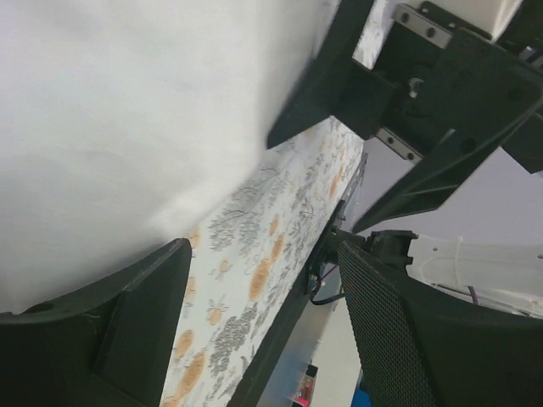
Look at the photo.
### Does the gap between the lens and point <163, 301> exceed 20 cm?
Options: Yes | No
No

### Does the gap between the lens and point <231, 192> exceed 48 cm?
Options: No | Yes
No

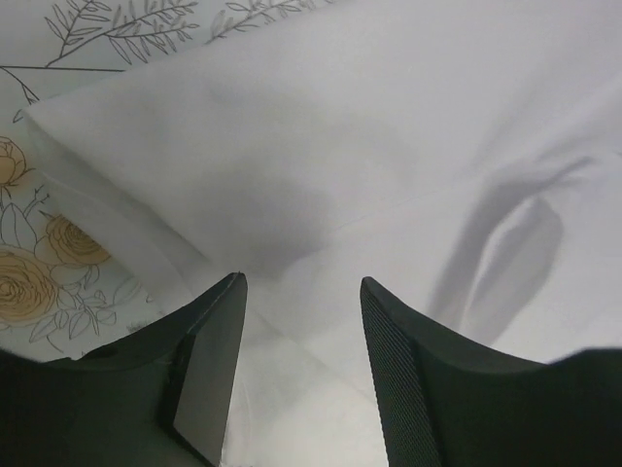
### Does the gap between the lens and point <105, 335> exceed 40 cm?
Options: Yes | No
No

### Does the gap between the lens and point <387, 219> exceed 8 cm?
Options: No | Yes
Yes

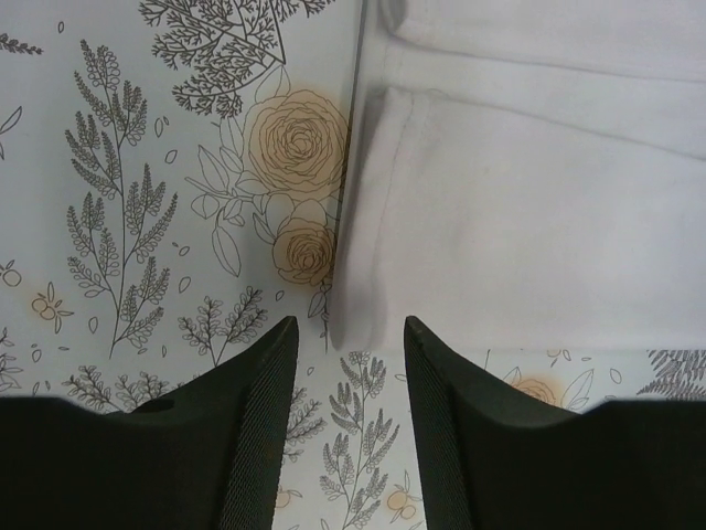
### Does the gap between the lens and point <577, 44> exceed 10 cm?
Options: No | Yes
Yes

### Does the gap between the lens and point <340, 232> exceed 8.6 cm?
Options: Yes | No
Yes

